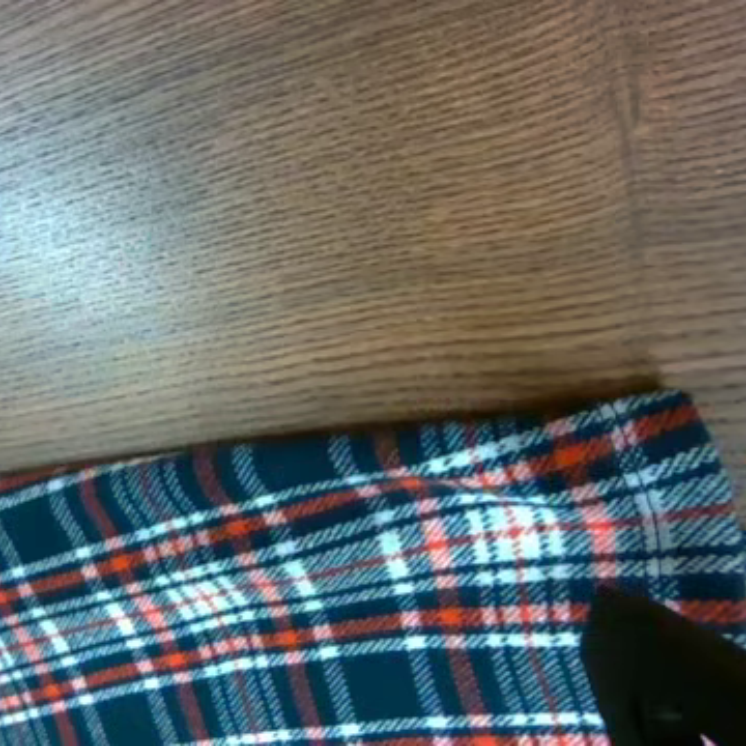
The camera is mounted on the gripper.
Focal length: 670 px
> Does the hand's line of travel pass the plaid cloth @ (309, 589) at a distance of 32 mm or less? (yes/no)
no
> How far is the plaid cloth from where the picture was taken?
The scene depth at the plaid cloth is 184 mm.
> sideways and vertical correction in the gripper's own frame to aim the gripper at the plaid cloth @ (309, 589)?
Aligning the claw with the plaid cloth @ (309, 589) in the gripper's frame takes 9 mm right and 60 mm down.
